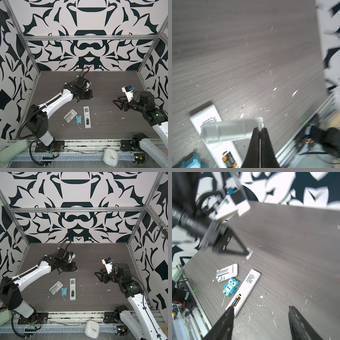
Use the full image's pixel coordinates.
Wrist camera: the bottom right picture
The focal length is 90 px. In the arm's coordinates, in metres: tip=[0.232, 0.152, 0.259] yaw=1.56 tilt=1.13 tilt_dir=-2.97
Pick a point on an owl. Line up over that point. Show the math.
Owl: at (230, 286)
Spot straight below the gripper: (290, 323)
Offset right in the image ≈ -0.229 m
Offset up in the image ≈ 0.128 m
Image right, in the arm's axes = (cos(yaw), sin(yaw)) = (cos(1.56), sin(1.56)) = (0.011, 1.000)
Image up, in the arm's axes = (-sin(yaw), cos(yaw)) = (-1.000, 0.011)
Move = offset right × image right + offset up × image up = -0.229 × (0.011, 1.000) + 0.128 × (-1.000, 0.011) = (-0.131, -0.228) m
Target = tip + move = (0.232, 0.152) + (-0.131, -0.228) = (0.101, -0.076) m
Distance to move = √((-0.131)² + (-0.228)²) = 0.263 m
Already lined up (within 0.02 m)? 0.263 ≥ 0.02, so no
